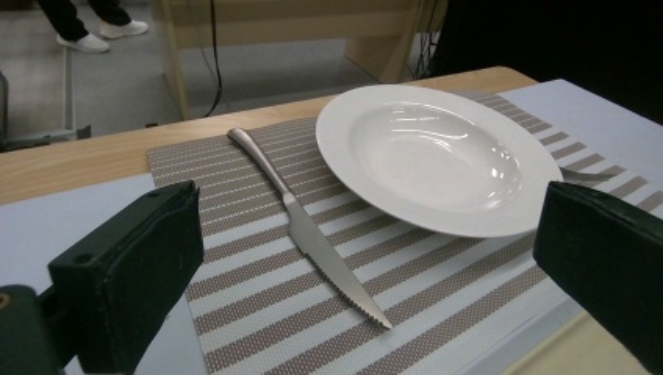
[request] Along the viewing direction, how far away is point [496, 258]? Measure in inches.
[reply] Approximately 10.0 inches.
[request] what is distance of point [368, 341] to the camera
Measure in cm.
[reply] Its depth is about 19.7 centimeters.
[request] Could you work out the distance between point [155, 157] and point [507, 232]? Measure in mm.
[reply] Around 300 millimeters, point to point.
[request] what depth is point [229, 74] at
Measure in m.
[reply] Roughly 2.045 meters.
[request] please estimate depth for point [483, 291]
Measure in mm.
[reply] That's 232 millimeters.
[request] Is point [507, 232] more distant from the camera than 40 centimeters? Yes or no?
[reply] no
